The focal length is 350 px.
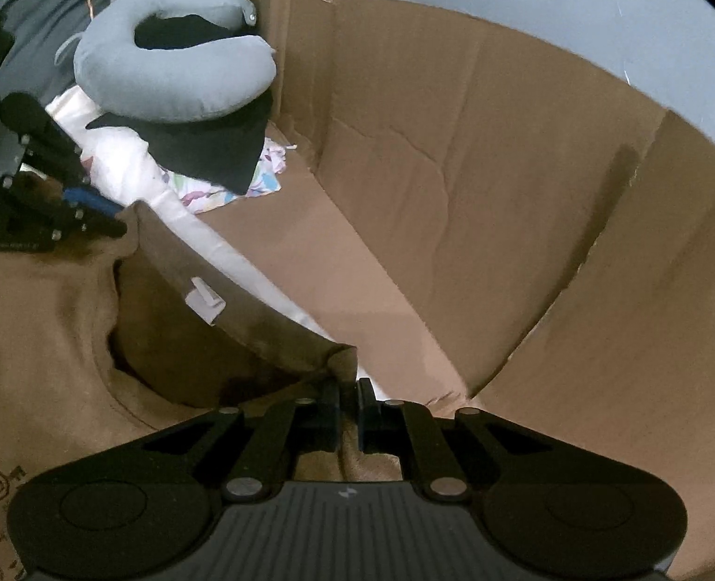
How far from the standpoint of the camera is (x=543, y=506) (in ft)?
0.147

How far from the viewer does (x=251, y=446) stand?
0.225ft

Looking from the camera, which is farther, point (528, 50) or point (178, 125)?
point (178, 125)

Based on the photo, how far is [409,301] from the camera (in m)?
0.273

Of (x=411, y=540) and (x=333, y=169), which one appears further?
(x=333, y=169)

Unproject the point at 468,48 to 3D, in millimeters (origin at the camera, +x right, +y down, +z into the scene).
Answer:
(72, -157, 174)

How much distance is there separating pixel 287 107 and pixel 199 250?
248 mm

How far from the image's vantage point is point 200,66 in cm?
28.5

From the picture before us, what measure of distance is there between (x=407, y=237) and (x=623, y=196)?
17.2 cm

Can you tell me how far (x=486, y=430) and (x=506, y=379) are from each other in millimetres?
133

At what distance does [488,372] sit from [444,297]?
0.202ft

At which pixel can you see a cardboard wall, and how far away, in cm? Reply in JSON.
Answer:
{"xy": [470, 173], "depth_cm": 21.1}

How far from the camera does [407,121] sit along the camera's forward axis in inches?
9.62

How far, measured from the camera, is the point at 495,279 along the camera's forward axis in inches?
7.89

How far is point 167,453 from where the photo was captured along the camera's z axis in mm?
64

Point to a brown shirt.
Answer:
(49,323)

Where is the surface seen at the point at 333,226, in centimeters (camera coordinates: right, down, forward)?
(-2.3, -6.2, 33.0)

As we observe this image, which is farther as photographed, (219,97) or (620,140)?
(219,97)

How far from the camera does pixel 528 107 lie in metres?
0.159
